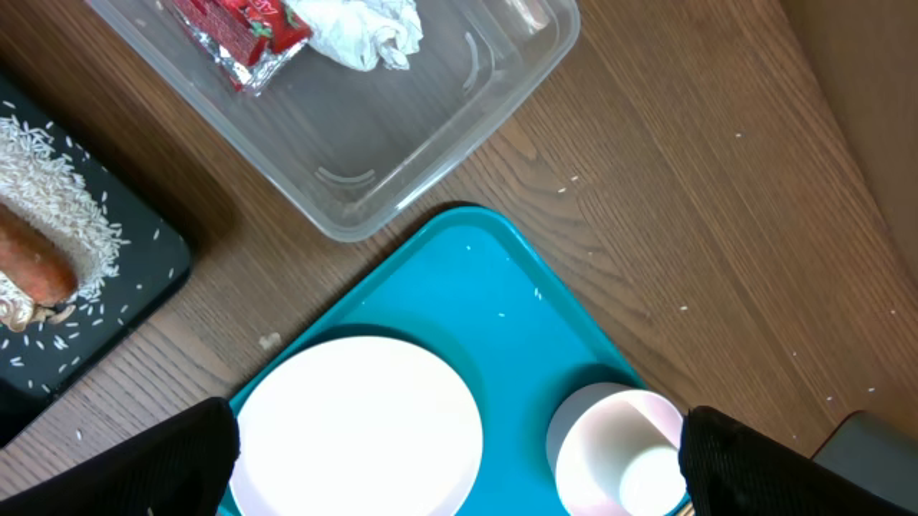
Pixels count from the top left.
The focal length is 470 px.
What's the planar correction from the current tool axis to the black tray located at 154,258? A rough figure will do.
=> 20 centimetres left, then 6 centimetres down.
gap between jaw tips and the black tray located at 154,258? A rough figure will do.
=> 30 centimetres.
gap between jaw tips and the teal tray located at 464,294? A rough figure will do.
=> 27 centimetres.
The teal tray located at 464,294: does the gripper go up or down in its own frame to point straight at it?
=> Down.
